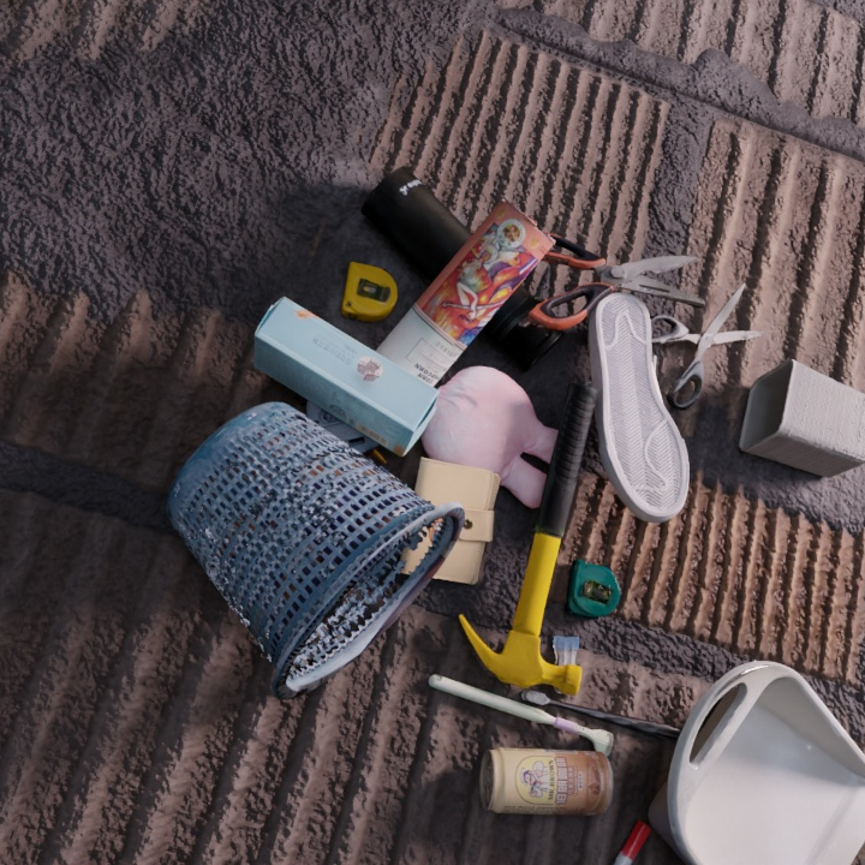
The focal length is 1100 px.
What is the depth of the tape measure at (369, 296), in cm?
114.1
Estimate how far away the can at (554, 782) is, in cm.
102.8
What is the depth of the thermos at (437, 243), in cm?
116.4
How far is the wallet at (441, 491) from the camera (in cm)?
107.8
